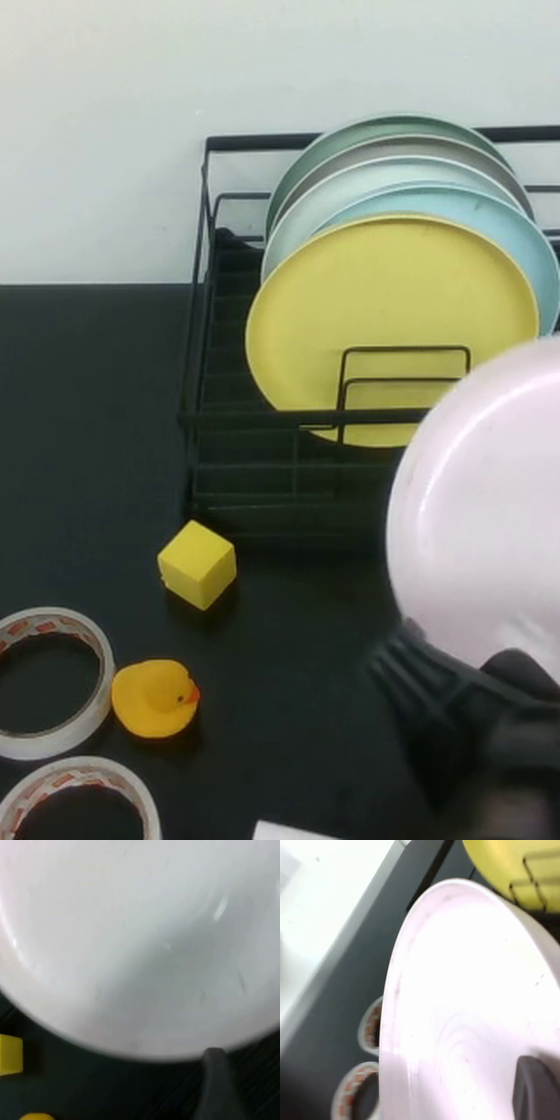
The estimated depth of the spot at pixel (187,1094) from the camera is 31.9cm.
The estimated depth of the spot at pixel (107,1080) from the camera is 34.9cm.
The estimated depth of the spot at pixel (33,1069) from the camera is 37.9cm.
